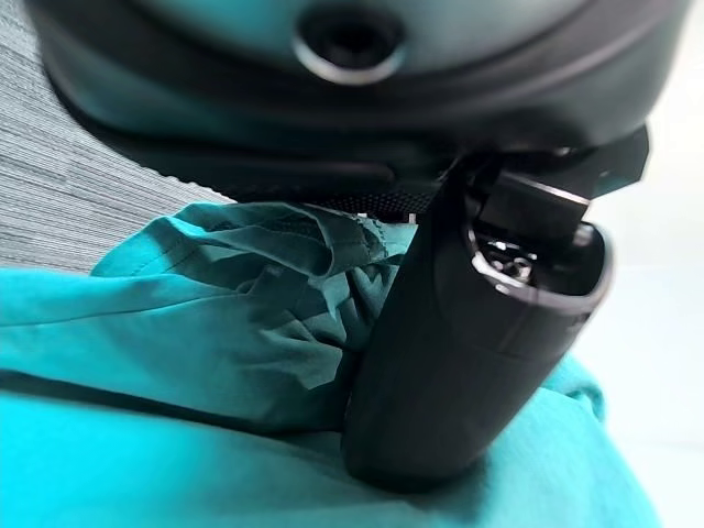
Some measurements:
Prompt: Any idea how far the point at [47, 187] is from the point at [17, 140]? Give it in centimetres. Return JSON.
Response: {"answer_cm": 8.0}

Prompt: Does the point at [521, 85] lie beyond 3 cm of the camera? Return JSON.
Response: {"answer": true}

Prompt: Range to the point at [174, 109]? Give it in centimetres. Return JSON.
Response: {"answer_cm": 5.0}

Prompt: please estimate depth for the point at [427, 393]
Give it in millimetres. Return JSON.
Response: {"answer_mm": 72}

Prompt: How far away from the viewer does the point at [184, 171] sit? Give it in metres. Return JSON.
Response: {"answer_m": 0.067}

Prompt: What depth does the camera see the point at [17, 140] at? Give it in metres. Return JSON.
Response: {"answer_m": 0.526}

